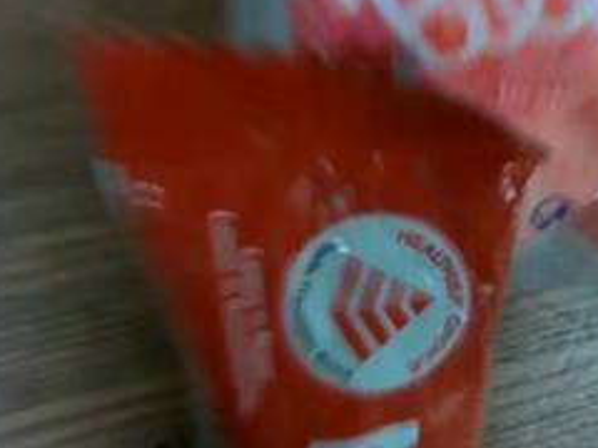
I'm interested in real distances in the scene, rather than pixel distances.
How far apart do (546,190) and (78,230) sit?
0.053 meters

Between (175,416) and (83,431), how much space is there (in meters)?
0.011

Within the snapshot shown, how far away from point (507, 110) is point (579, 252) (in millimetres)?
20

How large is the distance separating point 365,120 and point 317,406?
0.079ft

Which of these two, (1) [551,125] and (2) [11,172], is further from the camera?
(2) [11,172]

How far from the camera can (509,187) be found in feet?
0.209

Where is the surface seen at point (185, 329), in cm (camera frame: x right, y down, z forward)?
(-0.9, 0.8, 6.8)

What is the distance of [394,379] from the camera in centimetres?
6.7

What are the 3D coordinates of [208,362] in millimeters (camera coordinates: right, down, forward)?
(-7, 11, 68)

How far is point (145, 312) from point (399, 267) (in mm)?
45

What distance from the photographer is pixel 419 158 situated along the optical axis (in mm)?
62

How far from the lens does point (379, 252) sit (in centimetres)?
6.4

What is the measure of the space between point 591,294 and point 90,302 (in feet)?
0.216

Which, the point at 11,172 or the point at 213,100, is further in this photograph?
the point at 11,172

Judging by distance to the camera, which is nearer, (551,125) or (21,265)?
(551,125)

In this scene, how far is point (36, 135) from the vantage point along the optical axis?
0.304 feet

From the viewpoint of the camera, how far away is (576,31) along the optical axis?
66mm

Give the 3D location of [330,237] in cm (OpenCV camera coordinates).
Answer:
(0.3, 0.1, 6.3)

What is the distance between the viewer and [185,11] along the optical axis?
0.091 meters

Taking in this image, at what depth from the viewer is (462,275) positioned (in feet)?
0.213

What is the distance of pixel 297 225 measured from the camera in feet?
0.206
